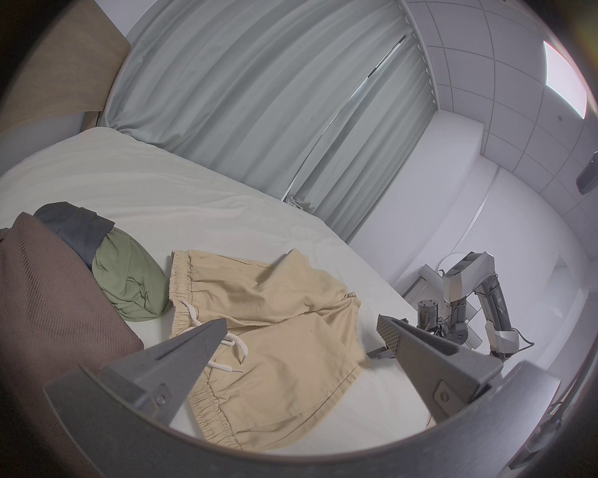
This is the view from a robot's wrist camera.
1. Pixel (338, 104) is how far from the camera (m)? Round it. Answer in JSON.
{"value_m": 1.05}
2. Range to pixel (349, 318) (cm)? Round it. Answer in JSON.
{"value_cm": 40}
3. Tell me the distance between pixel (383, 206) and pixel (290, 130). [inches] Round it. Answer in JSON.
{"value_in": 67}
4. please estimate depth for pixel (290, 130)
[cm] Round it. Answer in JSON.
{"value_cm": 104}
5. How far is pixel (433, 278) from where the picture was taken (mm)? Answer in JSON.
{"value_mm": 1761}
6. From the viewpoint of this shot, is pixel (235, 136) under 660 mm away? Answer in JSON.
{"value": false}
